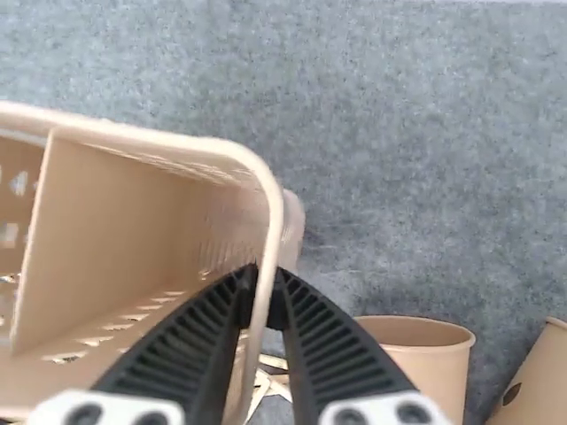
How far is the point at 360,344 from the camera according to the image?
9.4 cm

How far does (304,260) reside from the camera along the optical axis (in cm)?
26.8

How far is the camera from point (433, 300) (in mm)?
254

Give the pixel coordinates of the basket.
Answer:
[134,230]

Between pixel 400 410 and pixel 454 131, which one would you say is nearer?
pixel 400 410

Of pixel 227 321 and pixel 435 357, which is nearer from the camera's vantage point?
pixel 227 321

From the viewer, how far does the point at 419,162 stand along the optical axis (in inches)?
10.62

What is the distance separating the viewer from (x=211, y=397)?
86 mm

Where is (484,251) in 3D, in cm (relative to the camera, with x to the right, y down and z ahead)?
(12.9, 2.7, 25.5)

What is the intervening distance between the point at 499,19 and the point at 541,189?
123 millimetres

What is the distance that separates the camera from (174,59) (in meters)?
0.310

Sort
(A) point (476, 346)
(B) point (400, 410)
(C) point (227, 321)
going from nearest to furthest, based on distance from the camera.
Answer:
(B) point (400, 410) < (C) point (227, 321) < (A) point (476, 346)

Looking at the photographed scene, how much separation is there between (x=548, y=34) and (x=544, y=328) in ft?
0.643

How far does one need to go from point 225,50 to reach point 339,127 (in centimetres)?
10.7

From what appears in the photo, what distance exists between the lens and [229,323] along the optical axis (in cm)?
10.5

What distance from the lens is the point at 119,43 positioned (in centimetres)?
32.0

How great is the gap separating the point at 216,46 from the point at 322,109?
3.81 inches

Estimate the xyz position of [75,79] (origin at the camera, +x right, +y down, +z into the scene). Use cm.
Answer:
(-16.1, -10.3, 32.0)
